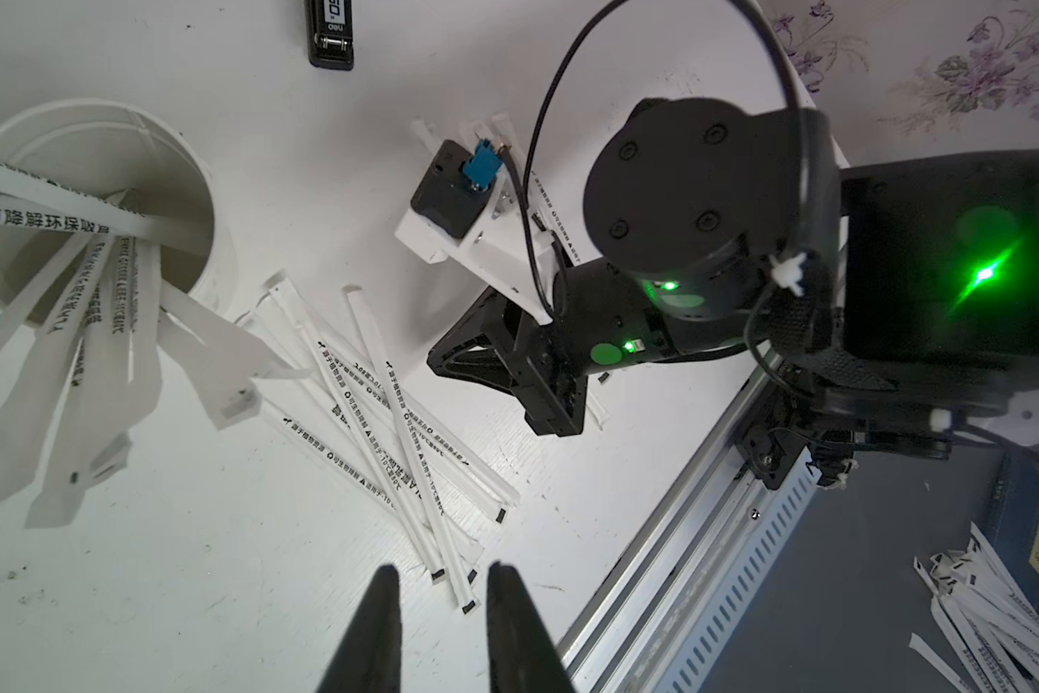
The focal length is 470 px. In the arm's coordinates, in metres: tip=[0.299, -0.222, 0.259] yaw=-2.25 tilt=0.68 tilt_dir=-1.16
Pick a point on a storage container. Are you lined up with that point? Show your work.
Storage container: pixel (100, 128)
Going straight down, the gripper lands at: (330, 446)
Error right in the picture ≈ -0.116 m
Error up in the picture ≈ 0.147 m
Picture right, in the arm's axes = (cos(yaw), sin(yaw)) = (cos(-2.25), sin(-2.25)) = (-0.628, -0.778)
Picture up, in the arm's axes = (-sin(yaw), cos(yaw)) = (0.778, -0.628)
Move = error right × picture right + error up × picture up = -0.116 × (-0.628, -0.778) + 0.147 × (0.778, -0.628) = (0.187, -0.002) m
New position = tip + move = (0.299, -0.222) + (0.187, -0.002) = (0.486, -0.224) m
Length of the move = √(0.187² + (-0.002)²) = 0.187 m
Lined up (within 0.02 m)? 0.187 ≥ 0.02, so no
